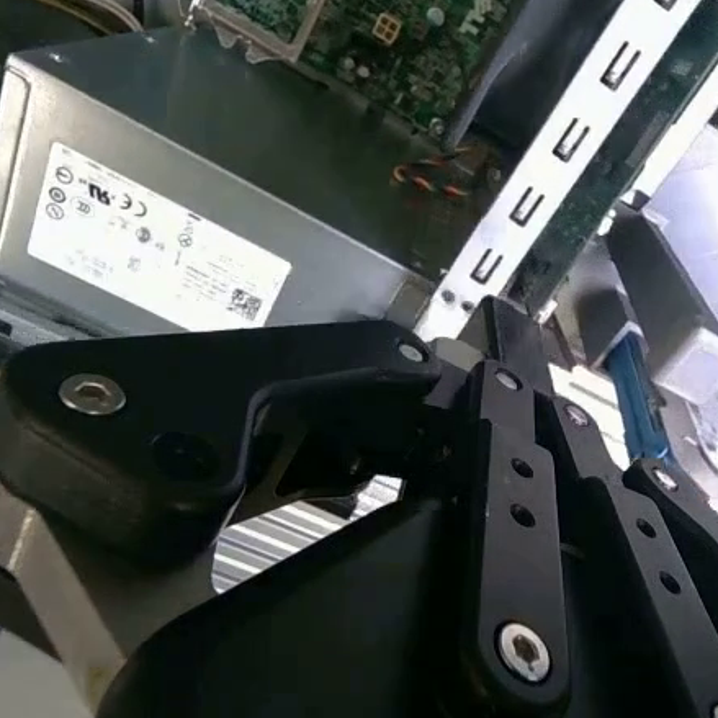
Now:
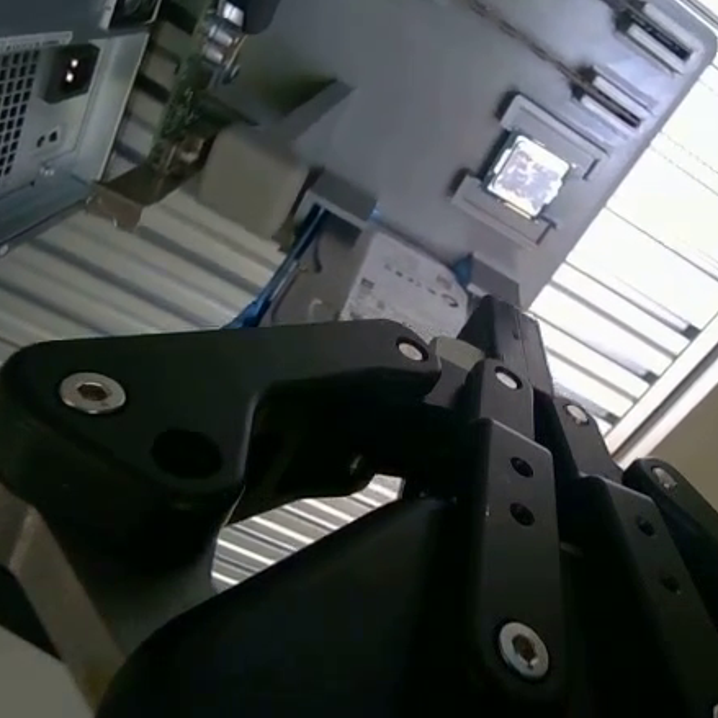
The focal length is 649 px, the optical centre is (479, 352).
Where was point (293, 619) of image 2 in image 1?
on the gripper
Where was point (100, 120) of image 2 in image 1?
hidden
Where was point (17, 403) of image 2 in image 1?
on the gripper
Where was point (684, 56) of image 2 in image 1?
out of view
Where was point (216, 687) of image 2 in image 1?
on the gripper
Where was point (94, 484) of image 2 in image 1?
on the gripper
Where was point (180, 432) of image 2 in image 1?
on the gripper
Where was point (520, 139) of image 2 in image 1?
out of view
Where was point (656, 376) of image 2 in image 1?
out of view
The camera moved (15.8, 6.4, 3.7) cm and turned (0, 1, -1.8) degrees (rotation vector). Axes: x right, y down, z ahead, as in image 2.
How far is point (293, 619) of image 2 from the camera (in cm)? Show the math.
Match in image 1: it moves with the camera, so can't triangulate
Depth ~ 6.3 cm
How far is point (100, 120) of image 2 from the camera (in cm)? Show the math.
Match in image 1: hidden, so can't triangulate
Depth ~ 33.0 cm
